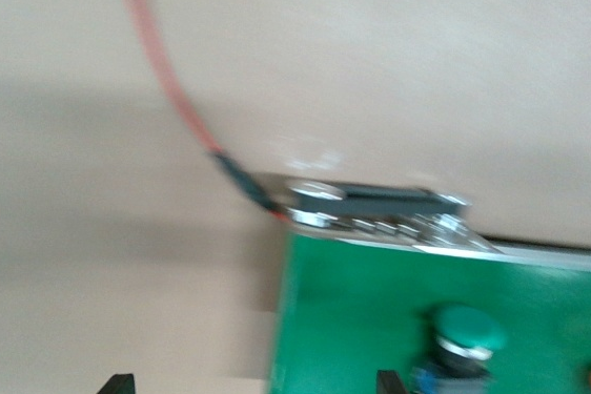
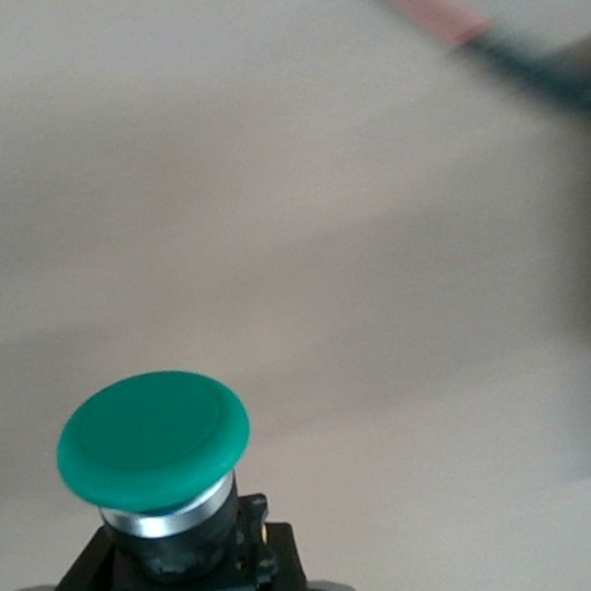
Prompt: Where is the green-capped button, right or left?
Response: left

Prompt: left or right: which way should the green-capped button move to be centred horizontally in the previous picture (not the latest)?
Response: left

